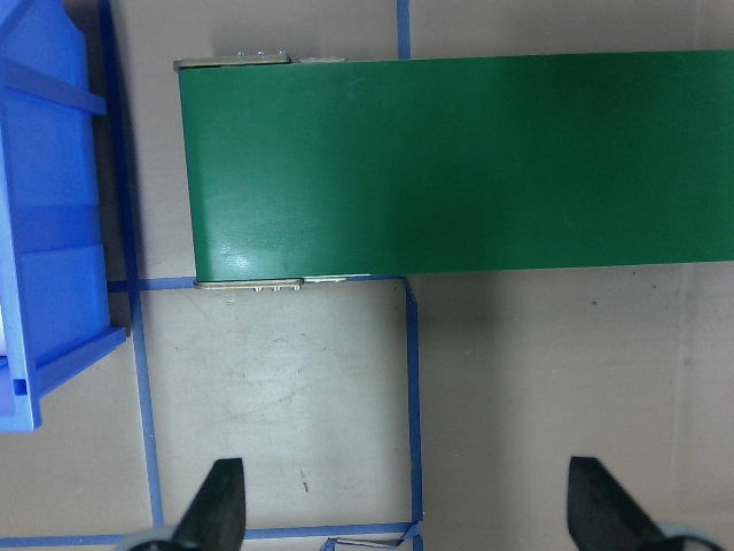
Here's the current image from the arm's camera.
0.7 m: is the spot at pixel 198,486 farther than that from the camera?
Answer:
No
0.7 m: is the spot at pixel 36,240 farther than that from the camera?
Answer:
No
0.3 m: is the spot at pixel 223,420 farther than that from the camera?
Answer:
Yes
